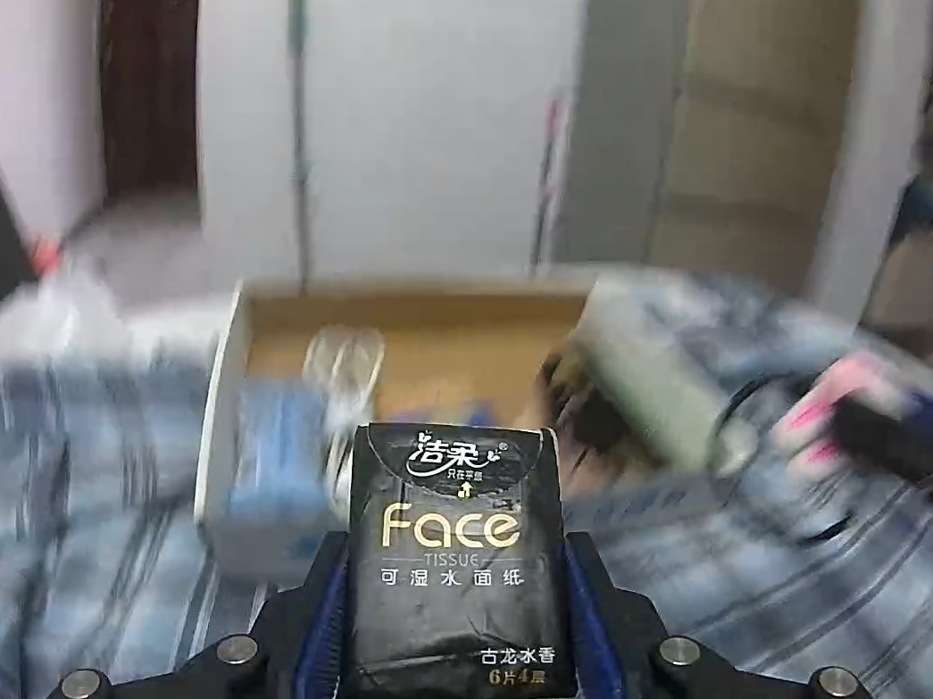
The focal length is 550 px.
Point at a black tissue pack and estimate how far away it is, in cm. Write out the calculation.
Location: (454, 561)
Endpoints: (351, 561), (564, 570)
Size in pixels = √((564 - 351)² + (570 - 561)²) = 213 px
True size ≈ 4.4 cm
Distance from the camera = focal length · true size / size in pixels = 550 · 4.4 / 213 = 11.4 cm
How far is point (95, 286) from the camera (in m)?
0.340
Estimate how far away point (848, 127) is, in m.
1.104
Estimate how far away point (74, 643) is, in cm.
15.3
